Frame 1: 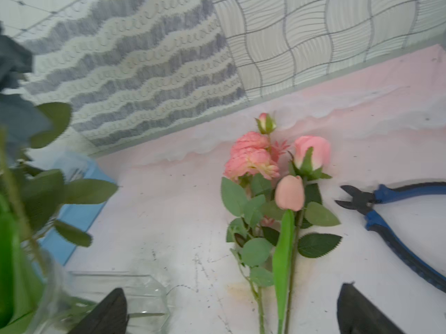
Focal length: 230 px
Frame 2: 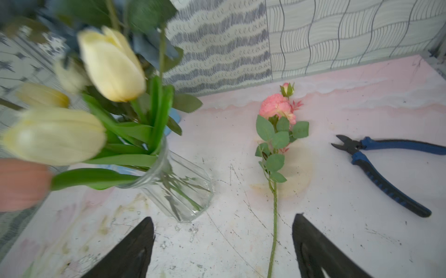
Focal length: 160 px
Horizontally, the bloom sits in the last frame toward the left.
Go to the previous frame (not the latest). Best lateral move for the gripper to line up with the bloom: right.
